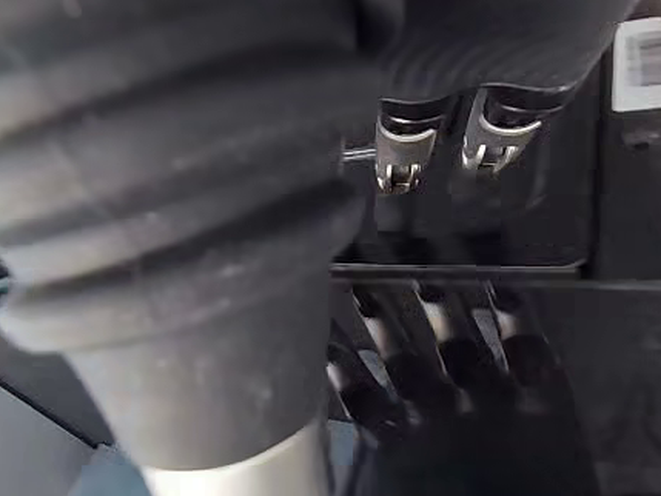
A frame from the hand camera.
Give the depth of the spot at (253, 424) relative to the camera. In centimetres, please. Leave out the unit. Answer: 4.7
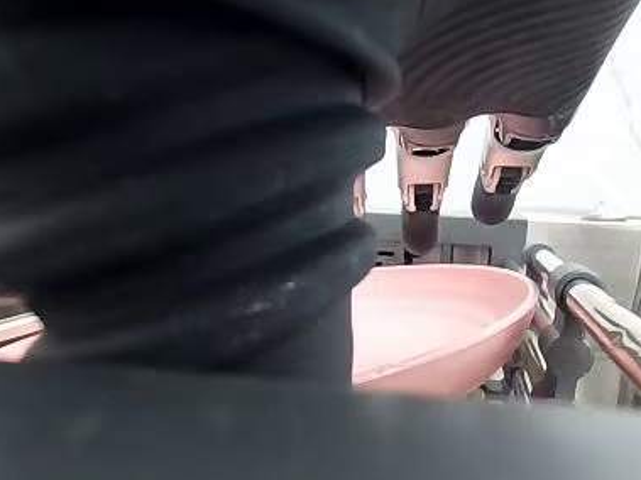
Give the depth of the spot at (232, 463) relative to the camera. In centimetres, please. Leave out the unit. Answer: 4.3
